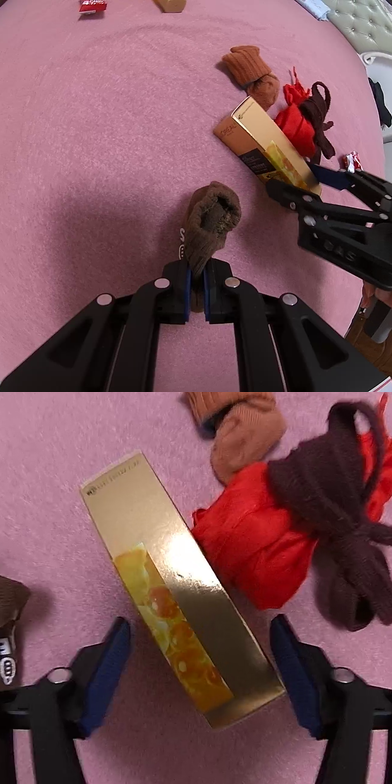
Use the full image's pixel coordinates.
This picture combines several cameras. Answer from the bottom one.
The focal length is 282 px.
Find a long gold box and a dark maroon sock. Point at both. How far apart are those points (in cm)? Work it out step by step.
Long gold box: at (174, 581), depth ≈ 10.0 cm
Dark maroon sock: at (342, 508), depth ≈ 9.6 cm
Gap in the image plane ≈ 6.9 cm
Depth gap = 10.0 - 9.6 = 0.4 cm
Distance = √(gap in the image plane² + depth gap²) = √(6.9² + 0.4²) = 6.9 cm
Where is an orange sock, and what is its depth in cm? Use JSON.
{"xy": [233, 412], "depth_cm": 12.2}
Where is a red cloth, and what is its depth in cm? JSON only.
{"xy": [262, 539], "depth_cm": 9.6}
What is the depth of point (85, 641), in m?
0.128
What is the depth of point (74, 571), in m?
0.135
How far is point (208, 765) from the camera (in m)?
0.112
